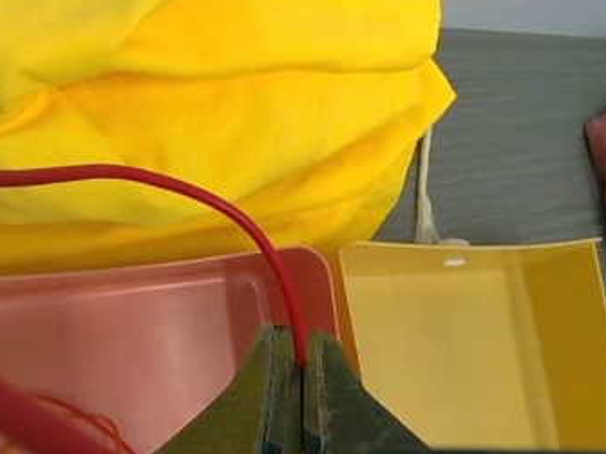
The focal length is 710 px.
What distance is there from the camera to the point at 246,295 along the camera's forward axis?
33.9cm

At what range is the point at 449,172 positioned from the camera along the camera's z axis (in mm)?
460

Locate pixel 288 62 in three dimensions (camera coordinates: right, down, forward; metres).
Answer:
(-0.005, -0.062, 0.272)

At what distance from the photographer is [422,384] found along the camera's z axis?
398 millimetres

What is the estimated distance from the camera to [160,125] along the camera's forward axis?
249mm

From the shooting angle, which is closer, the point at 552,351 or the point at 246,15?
the point at 246,15

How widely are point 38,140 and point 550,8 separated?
40.9 centimetres

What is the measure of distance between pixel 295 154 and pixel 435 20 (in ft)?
0.301

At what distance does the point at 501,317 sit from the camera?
44.3 centimetres

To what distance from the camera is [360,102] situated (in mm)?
305

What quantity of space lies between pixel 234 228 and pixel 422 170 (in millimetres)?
170

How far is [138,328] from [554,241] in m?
0.307

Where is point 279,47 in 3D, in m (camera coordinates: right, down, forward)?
(-0.009, -0.067, 0.268)

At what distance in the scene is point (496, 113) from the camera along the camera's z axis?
0.499 metres

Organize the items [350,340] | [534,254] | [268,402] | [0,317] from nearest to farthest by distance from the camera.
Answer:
1. [268,402]
2. [0,317]
3. [350,340]
4. [534,254]

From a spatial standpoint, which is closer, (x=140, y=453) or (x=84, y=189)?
(x=84, y=189)

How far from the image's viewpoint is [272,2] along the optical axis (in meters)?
0.269

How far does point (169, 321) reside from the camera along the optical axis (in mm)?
318

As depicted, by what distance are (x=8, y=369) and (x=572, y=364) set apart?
0.315 meters

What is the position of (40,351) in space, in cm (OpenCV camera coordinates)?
(-10.7, 5.1, 29.0)

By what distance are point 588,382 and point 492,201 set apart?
13.1 cm

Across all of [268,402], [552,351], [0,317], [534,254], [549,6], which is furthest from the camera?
[549,6]

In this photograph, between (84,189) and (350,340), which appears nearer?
(84,189)
